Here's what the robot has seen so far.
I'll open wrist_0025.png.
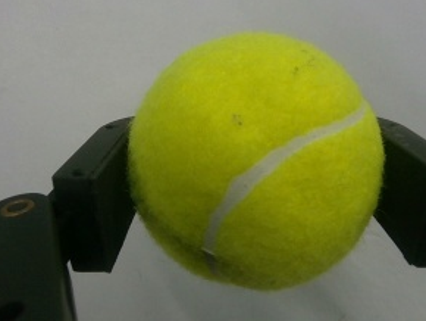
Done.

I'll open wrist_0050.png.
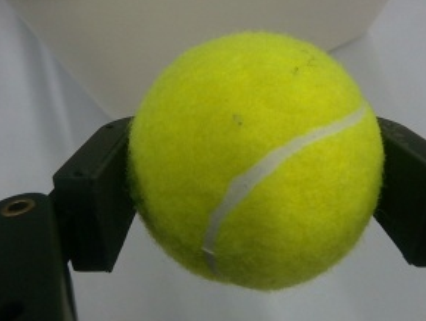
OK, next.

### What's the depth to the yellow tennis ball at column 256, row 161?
6.4 centimeters.

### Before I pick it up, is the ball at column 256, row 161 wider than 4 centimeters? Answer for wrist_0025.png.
Yep.

